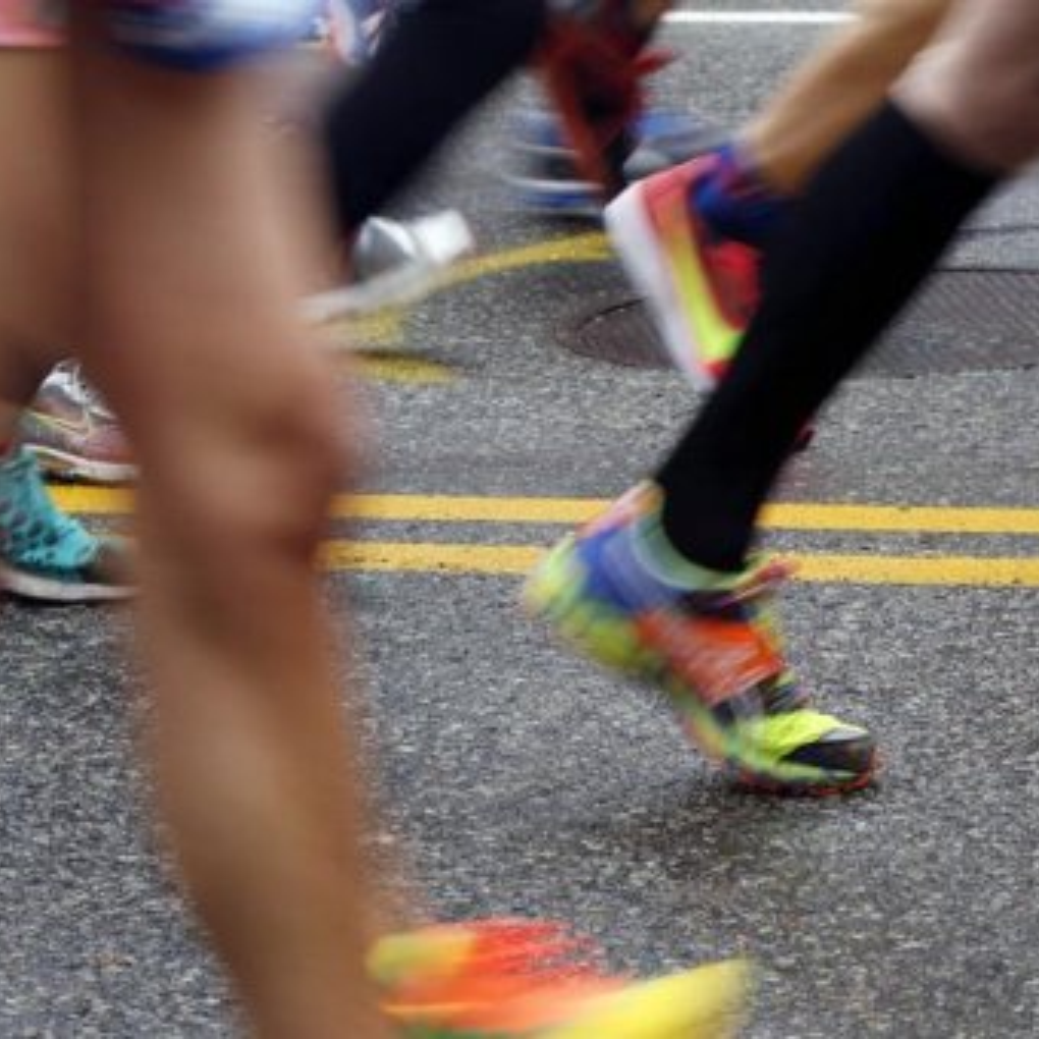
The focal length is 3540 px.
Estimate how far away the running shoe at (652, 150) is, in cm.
614.5
